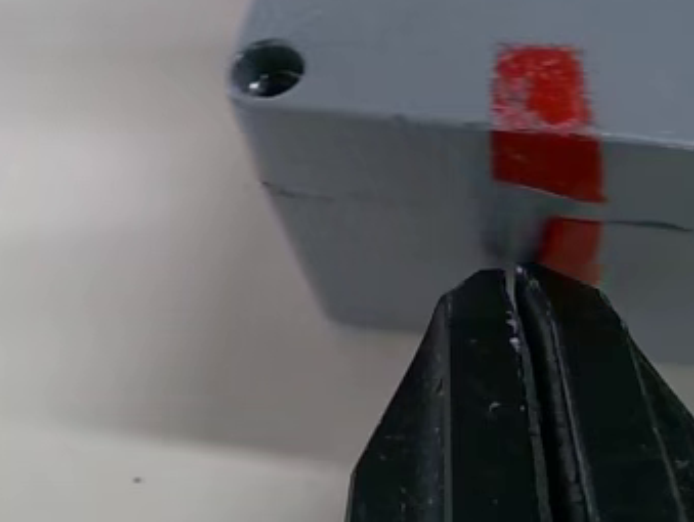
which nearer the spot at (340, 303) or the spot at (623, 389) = The spot at (623, 389).
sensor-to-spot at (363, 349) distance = 130 mm.
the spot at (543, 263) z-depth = 94 mm.
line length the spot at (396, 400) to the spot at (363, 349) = 53 mm.
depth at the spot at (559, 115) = 78 mm.
